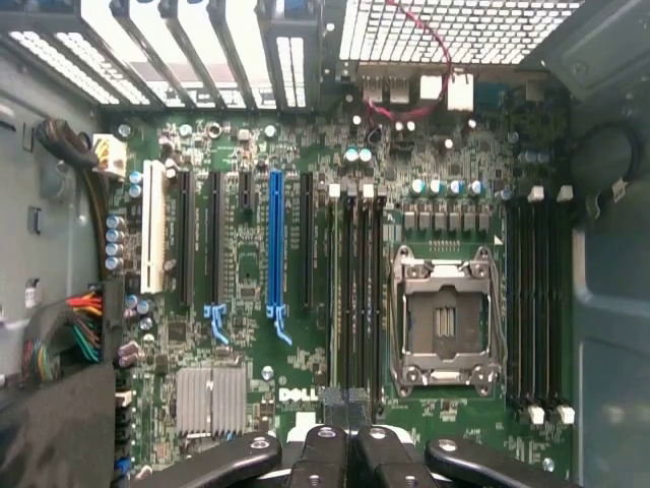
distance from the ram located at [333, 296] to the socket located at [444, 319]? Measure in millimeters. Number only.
78
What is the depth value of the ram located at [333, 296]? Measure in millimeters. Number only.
274
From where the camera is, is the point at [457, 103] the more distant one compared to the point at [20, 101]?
Yep
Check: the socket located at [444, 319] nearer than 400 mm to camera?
Yep
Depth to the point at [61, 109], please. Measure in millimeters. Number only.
235
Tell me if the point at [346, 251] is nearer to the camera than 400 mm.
Yep
